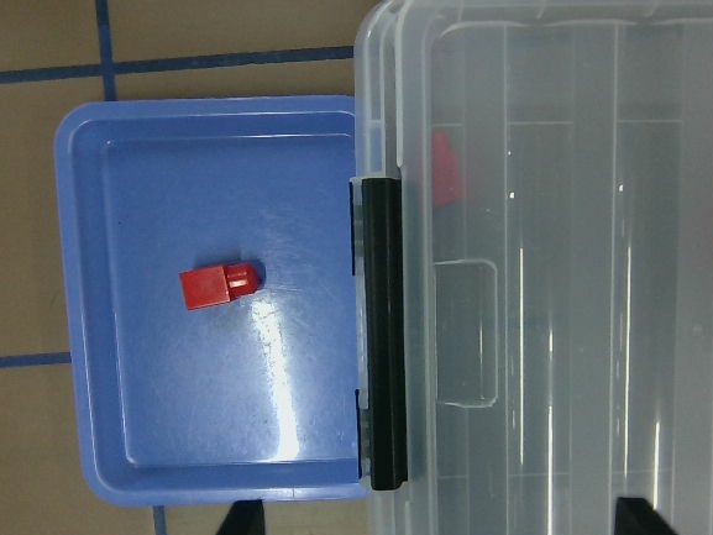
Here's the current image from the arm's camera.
**From the gripper's perspective, how far above or below its aim is the black clip bar, in centimeters? Write numbers in words.**
two centimetres up

**With respect to the gripper, is the black clip bar located on the left or on the right?**
left

**From the fingertips, how far forward (along the gripper axis) is the black clip bar, in centimeters? Write numbers in words.**
sixteen centimetres

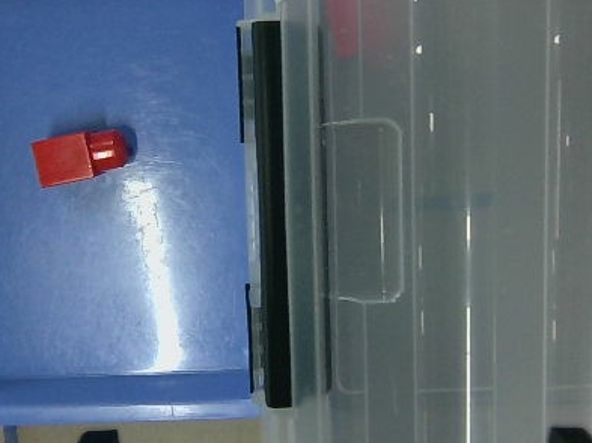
**From the gripper's perspective, how far above or below its aim is the red block at (80,155), in centimeters? Write numbers in words.**
four centimetres up

**With respect to the gripper, is the red block at (80,155) located on the left or on the right?**
left

**From the fingertips, how far forward (along the gripper axis) is the red block at (80,155), in centimeters? Write numbers in words.**
thirty centimetres

